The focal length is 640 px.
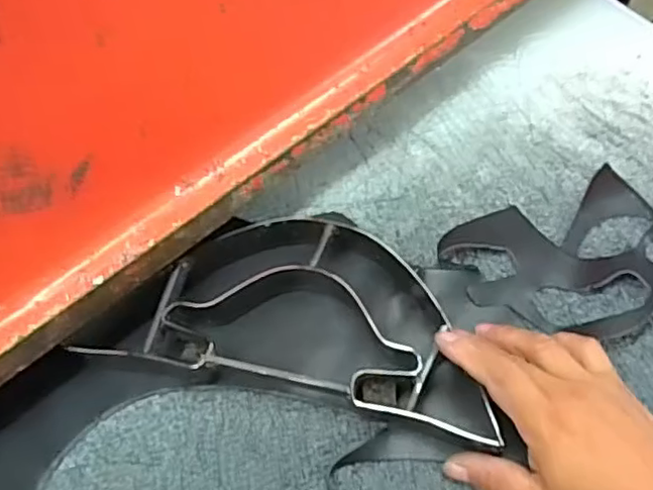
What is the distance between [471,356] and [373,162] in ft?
0.64

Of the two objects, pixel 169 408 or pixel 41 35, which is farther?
pixel 169 408

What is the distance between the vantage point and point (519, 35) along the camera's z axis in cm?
52.5

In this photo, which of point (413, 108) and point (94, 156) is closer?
point (94, 156)

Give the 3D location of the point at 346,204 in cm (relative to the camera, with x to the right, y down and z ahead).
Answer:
(1.7, -2.8, 47.0)

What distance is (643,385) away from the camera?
373 millimetres

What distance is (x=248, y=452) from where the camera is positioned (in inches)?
15.39

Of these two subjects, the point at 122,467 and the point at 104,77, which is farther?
the point at 122,467

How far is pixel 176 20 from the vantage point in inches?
13.18

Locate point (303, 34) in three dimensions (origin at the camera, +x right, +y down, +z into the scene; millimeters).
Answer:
(-11, -121, 389)

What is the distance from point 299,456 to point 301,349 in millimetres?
69

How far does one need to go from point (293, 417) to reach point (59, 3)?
25.0 centimetres

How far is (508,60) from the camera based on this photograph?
20.40 inches

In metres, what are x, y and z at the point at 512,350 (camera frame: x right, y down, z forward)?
(0.112, 0.063, 0.370)

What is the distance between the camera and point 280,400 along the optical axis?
15.90 inches

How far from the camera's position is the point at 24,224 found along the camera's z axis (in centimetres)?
35.8

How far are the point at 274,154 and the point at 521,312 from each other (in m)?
0.19

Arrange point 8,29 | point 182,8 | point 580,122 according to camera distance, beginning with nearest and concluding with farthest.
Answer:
point 8,29 → point 182,8 → point 580,122

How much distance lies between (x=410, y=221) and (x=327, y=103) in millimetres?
99

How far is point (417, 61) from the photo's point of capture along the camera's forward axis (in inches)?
17.61

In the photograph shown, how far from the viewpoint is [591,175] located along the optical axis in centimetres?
45.1

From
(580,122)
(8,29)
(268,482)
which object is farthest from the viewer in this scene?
(580,122)

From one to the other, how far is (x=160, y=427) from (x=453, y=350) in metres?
0.19
